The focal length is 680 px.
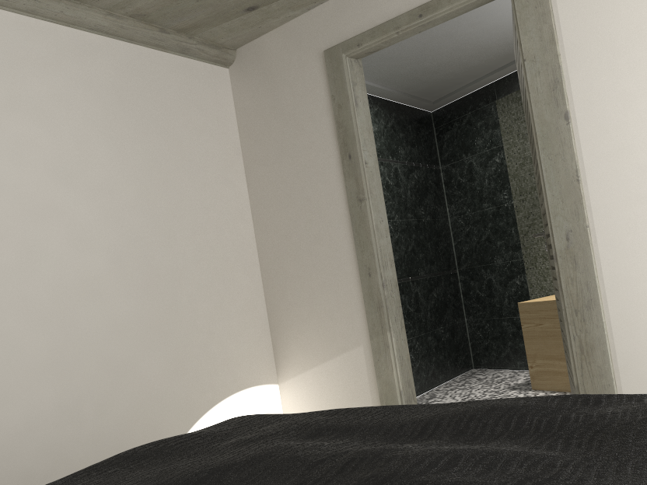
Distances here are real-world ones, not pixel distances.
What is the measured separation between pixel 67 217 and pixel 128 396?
3.19 ft

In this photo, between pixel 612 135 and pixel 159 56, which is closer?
pixel 612 135

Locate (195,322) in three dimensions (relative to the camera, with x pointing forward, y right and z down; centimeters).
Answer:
(422, -75, 48)

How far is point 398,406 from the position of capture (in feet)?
5.62

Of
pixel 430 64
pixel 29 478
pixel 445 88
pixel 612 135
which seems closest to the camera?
pixel 612 135

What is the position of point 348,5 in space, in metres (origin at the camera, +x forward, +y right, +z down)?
(3.99, 0.15, -1.38)

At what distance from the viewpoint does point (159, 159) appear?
423cm

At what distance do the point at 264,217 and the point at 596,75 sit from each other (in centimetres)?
243

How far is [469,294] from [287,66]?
3555 mm

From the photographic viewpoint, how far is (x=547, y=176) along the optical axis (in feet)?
10.2

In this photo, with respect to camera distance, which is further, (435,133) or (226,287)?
(435,133)

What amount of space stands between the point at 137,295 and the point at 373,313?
1.30 m

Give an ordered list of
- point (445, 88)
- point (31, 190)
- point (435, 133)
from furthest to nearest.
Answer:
point (435, 133) > point (445, 88) > point (31, 190)

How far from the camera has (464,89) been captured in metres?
6.52

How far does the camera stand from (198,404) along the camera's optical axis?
414cm

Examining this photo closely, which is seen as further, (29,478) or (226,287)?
(226,287)

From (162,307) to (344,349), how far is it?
1.07m

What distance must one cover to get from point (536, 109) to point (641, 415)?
2259 mm

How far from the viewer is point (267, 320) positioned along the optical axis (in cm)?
471

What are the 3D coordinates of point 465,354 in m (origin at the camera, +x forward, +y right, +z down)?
(6.99, 1.48, 1.18)

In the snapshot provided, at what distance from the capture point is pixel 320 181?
426cm

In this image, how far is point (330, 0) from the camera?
409 centimetres

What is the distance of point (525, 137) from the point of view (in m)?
6.04
